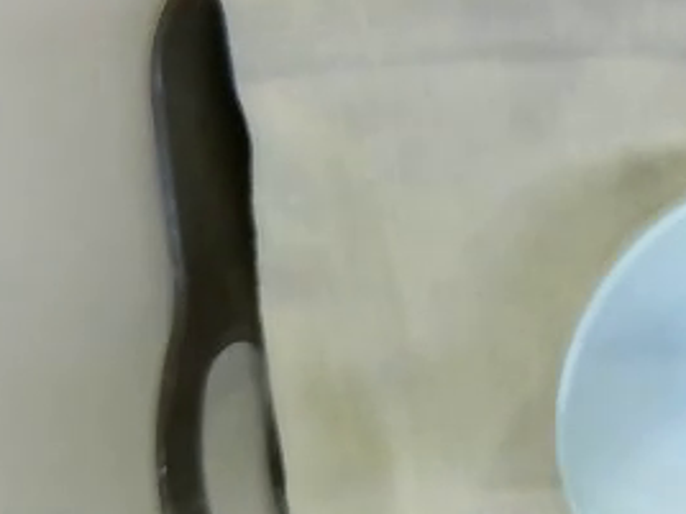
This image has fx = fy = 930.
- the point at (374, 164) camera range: 23.4 cm
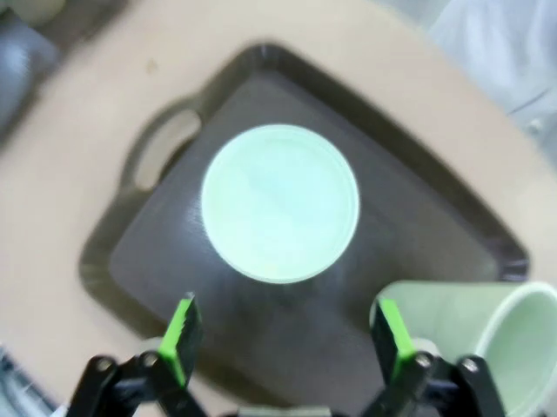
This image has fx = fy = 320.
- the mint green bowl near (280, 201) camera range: 24.6 cm
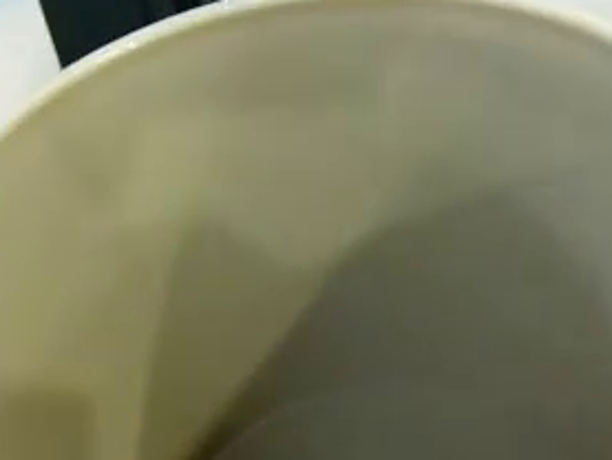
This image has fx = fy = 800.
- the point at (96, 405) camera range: 11.4 cm
